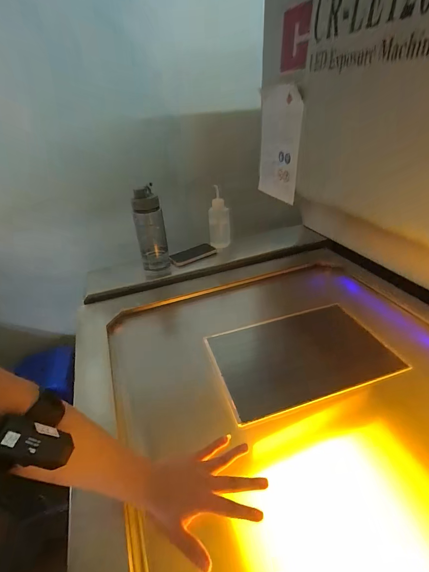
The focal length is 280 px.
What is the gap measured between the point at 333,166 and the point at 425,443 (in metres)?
0.727

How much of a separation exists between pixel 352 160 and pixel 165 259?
0.634 meters

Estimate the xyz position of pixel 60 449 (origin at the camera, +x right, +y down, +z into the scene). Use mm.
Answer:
(-149, 158, 268)

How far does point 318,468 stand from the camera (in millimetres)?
651

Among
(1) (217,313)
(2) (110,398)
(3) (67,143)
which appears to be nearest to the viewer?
(2) (110,398)

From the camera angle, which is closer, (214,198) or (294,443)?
(294,443)

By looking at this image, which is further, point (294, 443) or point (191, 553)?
point (294, 443)

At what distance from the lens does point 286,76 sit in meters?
0.758

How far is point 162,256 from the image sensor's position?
932 millimetres

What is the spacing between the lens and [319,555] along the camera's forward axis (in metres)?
0.532

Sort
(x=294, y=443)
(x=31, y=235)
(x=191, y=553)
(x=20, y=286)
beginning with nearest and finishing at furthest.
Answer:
(x=191, y=553) < (x=294, y=443) < (x=31, y=235) < (x=20, y=286)

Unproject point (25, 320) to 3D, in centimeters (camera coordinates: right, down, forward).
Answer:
(-103.8, 19.1, 152.9)

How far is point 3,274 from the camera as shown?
4.601 feet

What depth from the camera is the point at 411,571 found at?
0.489 metres

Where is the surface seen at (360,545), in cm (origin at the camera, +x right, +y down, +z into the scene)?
(28.1, 50.3, 53.6)

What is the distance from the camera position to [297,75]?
0.743 m

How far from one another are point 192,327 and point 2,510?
0.575 metres

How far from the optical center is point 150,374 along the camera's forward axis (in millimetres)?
844

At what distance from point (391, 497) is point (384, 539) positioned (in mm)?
76

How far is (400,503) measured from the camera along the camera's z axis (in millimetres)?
567

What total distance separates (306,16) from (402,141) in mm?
385

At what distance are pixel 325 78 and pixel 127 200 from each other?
804 millimetres

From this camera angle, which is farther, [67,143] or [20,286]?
[20,286]
